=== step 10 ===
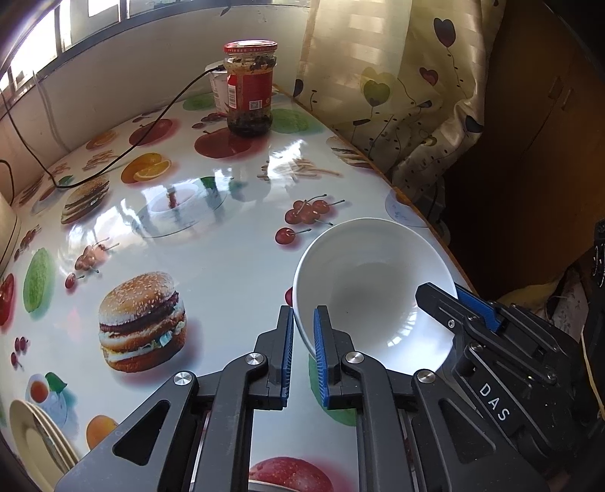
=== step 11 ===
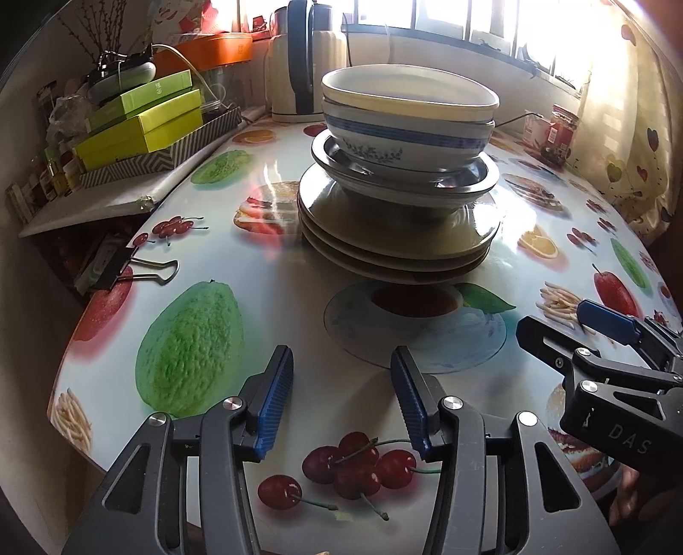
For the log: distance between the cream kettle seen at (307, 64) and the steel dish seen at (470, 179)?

~31.5 cm

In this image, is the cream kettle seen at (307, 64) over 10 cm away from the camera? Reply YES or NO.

YES

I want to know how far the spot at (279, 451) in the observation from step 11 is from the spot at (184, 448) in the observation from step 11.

~5.0 cm

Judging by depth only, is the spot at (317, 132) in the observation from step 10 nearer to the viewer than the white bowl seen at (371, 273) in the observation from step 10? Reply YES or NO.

NO

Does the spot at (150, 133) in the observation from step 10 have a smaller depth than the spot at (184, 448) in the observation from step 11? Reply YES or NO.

NO

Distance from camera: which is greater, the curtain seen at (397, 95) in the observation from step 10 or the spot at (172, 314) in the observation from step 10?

The curtain seen at (397, 95) in the observation from step 10

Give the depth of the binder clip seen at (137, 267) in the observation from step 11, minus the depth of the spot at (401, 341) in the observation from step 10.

2.9 cm

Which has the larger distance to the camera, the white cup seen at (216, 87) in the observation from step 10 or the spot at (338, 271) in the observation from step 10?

The white cup seen at (216, 87) in the observation from step 10

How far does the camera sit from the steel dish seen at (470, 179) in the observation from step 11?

~13.6 cm

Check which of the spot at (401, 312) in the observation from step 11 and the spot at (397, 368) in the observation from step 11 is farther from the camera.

The spot at (401, 312) in the observation from step 11

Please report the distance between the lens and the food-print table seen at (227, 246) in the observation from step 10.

~19.9 cm

